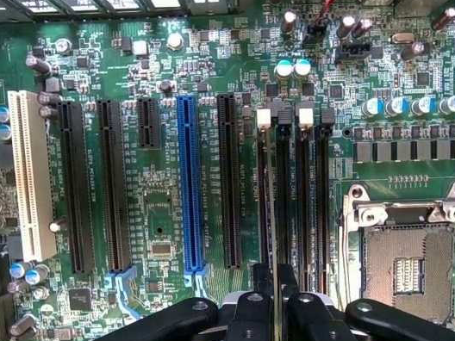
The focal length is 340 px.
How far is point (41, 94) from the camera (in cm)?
16.8
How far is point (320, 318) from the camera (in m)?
0.10
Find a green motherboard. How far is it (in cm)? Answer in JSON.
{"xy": [160, 206], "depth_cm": 18.4}
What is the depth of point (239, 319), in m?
0.10
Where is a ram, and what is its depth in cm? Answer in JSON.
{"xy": [273, 206], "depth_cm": 16.6}
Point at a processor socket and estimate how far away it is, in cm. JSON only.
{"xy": [407, 269], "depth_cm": 18.5}
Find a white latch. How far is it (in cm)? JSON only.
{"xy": [264, 117], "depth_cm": 16.2}
